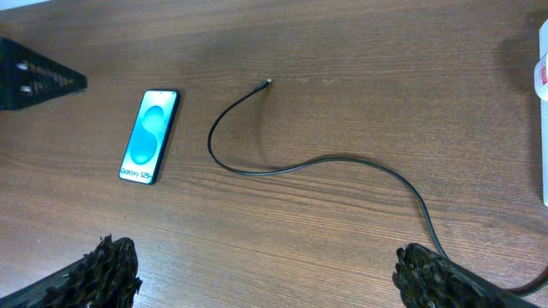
1. The phone — real length?
15.9 cm.
